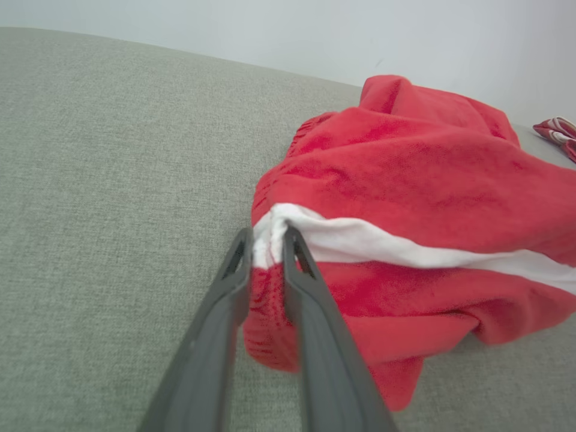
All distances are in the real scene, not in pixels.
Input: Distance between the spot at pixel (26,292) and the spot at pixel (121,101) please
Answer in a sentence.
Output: The spot at pixel (26,292) and the spot at pixel (121,101) are 15.3cm apart.
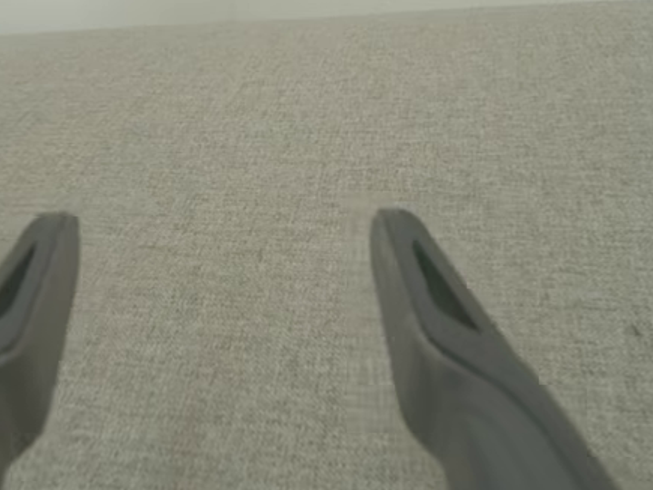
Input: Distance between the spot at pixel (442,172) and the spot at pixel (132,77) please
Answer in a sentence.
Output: The spot at pixel (442,172) and the spot at pixel (132,77) are 13.8cm apart.
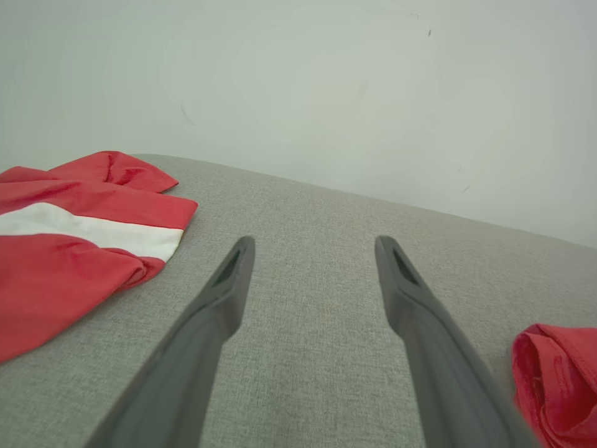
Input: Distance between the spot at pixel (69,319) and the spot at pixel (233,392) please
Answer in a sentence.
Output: The spot at pixel (69,319) and the spot at pixel (233,392) are 9.9cm apart.
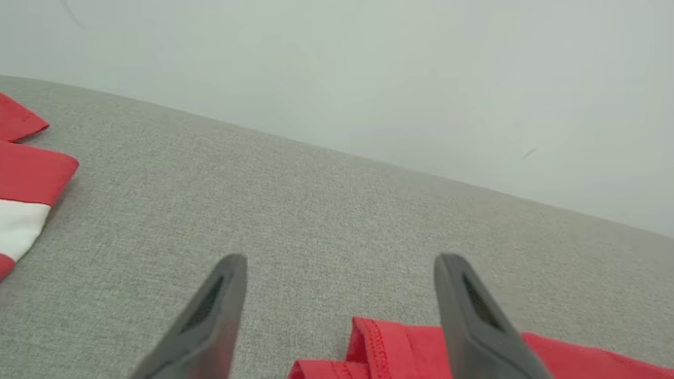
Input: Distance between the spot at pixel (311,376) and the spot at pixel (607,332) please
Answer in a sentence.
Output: The spot at pixel (311,376) and the spot at pixel (607,332) are 19.9cm apart.
